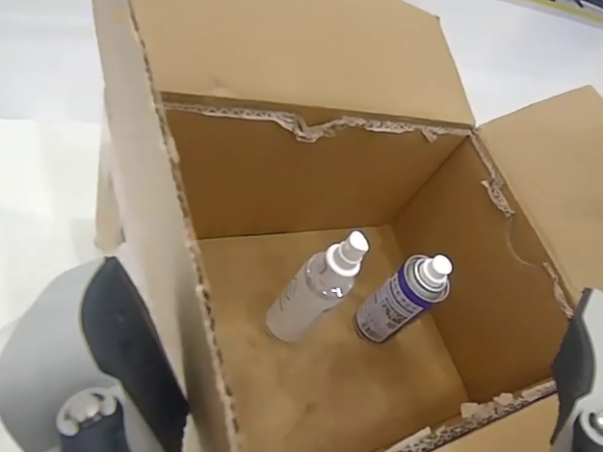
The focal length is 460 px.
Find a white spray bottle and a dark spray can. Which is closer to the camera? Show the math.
White spray bottle: pixel (317, 286), depth ~ 32.2 cm
Dark spray can: pixel (401, 298), depth ~ 37.6 cm
Depths: 32.2 < 37.6
Answer: white spray bottle
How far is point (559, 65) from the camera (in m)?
2.748
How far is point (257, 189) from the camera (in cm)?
37.1
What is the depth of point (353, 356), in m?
0.423
